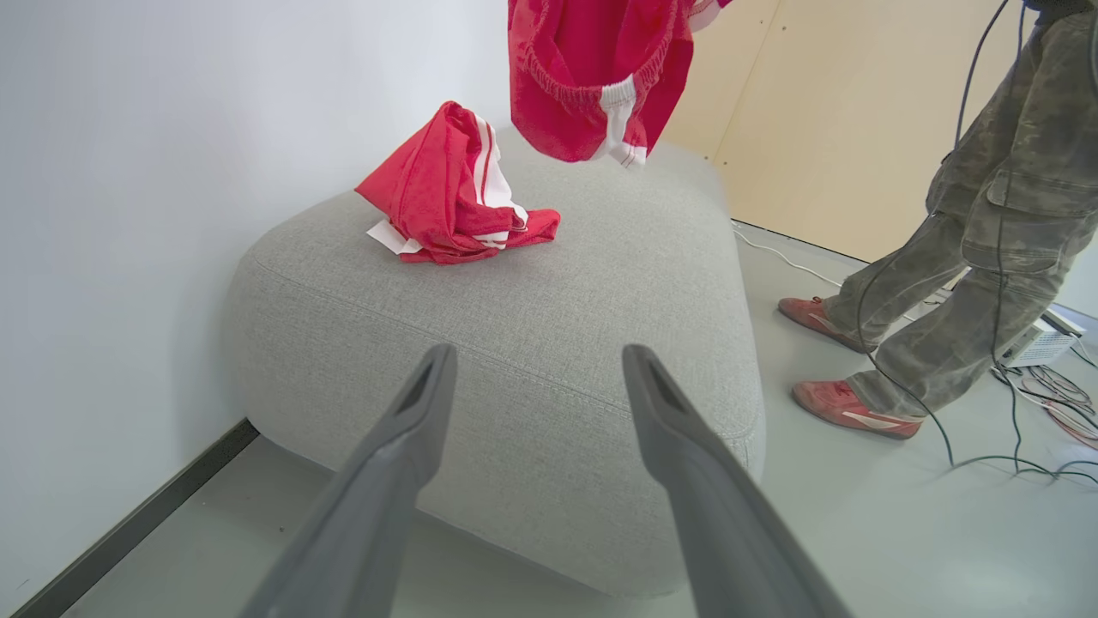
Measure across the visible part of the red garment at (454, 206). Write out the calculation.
Physical size ≈ 12.6 cm
Edges: (399, 148), (497, 251)
Size in pixels = √((497 − 399)² + (251 − 148)²) = 142 px
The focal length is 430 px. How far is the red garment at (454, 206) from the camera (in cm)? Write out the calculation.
Distance from the camera = focal length × physical size / size in pixels = 430 × 12.6 / 142 = 38.2 cm
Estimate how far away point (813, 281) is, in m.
1.497
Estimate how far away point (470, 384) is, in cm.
35.2
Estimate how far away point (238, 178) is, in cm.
42.6
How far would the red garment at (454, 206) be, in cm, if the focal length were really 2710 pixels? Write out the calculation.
Distance from the camera = focal length × physical size / size in pixels = 2710 × 12.6 / 142 = 240.5 cm
